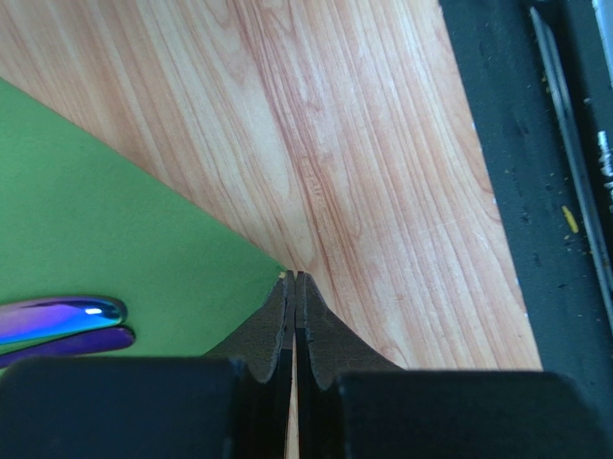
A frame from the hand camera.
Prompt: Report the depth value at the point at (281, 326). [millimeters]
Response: 96 millimeters.

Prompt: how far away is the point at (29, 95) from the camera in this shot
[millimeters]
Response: 159 millimeters.

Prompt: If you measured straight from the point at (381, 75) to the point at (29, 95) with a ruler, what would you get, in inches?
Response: 5 inches.

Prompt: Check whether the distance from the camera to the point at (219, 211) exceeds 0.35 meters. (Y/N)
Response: N.

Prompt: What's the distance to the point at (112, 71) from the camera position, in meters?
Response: 0.16 meters.

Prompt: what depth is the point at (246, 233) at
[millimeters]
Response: 164 millimeters.

